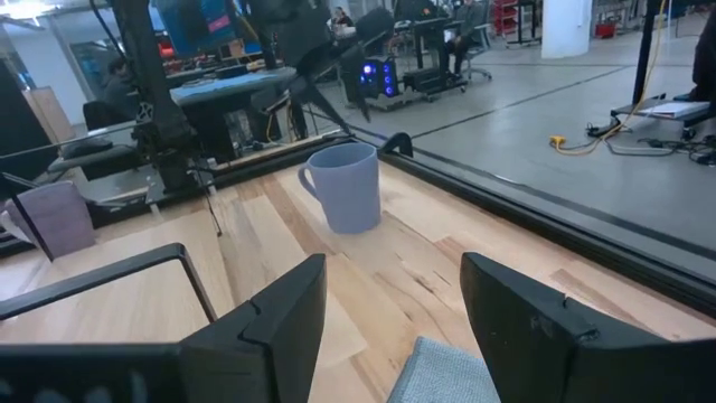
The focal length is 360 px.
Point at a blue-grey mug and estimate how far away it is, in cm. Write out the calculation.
Location: (359, 216)
Endpoints: (336, 145), (341, 233)
Span in pixels = sqrt((341 - 336)^2 + (233 - 145)^2) = 88 px
Physical span: about 11.9 cm
Distance from the camera = focal length * physical span / span in pixels = 360 * 11.9 / 88 = 48.7 cm
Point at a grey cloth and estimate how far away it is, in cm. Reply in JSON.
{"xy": [443, 375], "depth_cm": 24.9}
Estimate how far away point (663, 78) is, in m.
3.685
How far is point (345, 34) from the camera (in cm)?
40.2
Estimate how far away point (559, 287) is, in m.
0.333
